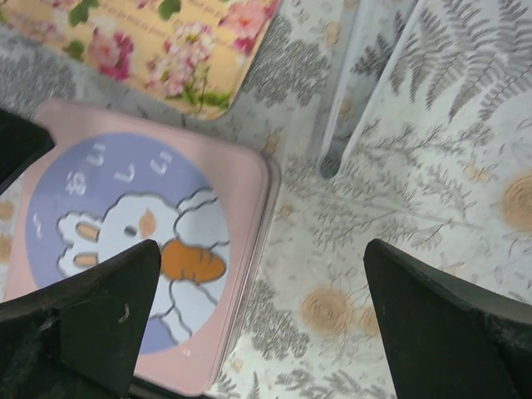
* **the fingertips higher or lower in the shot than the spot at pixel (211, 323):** higher
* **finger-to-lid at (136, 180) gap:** 13.9 centimetres
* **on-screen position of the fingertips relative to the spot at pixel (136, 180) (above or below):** below
